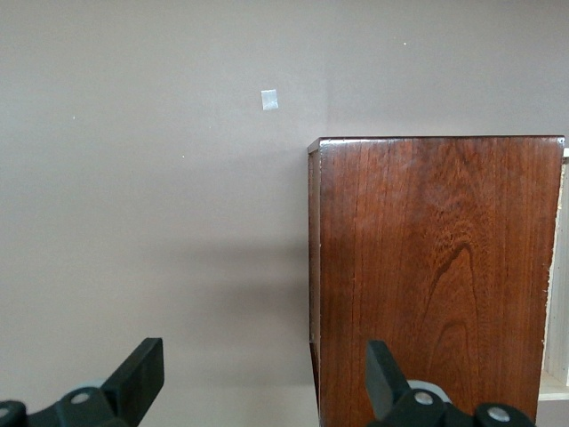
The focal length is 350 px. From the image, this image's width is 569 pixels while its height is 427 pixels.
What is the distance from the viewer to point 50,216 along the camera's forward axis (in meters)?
0.570

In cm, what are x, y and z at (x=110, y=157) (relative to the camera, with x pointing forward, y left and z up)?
(55.7, 28.7, 9.7)

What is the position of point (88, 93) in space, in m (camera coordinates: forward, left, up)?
(0.542, 0.315, 0.196)

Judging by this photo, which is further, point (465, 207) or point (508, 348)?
point (508, 348)

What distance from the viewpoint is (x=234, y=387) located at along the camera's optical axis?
2.033ft

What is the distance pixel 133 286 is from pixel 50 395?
0.859ft

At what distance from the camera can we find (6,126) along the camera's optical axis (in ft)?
1.797

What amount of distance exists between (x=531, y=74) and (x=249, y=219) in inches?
20.07

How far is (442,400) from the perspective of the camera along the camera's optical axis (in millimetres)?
103

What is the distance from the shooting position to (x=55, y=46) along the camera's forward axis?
53.1 centimetres

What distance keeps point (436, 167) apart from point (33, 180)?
60.8cm

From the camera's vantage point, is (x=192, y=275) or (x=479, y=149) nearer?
(x=479, y=149)

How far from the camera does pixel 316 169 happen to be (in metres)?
0.421

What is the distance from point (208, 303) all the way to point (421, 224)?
388mm

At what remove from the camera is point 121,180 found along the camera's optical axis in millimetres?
562

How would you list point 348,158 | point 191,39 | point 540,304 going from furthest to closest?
point 191,39 → point 540,304 → point 348,158

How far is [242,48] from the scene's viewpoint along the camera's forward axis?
21.05 inches
